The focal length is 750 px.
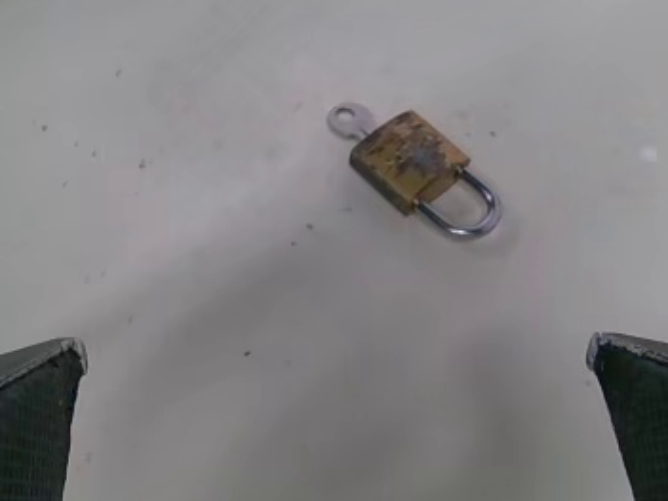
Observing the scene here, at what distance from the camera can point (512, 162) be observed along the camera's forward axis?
0.667ft

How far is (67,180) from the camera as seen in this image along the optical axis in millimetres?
199

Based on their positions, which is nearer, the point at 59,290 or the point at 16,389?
the point at 16,389

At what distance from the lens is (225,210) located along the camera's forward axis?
0.642 feet

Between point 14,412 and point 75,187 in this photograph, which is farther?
point 75,187

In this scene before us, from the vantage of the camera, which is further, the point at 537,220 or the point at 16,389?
the point at 537,220

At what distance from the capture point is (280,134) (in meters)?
0.209

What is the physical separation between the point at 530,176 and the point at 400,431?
0.081m

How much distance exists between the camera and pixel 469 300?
0.590 feet

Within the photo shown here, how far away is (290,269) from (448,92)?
0.072 meters

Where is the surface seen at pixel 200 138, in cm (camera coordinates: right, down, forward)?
(-3.7, -3.1, 20.8)

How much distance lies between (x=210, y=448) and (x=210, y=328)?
0.031 m

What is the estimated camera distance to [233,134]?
209 millimetres

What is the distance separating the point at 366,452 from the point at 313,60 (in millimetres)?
120

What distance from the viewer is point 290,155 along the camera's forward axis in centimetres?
20.5

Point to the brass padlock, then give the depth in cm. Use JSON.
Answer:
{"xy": [419, 168], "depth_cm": 20.1}

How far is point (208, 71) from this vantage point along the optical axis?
0.221m

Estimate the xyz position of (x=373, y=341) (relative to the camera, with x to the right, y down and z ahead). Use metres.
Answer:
(0.009, 0.021, 0.173)
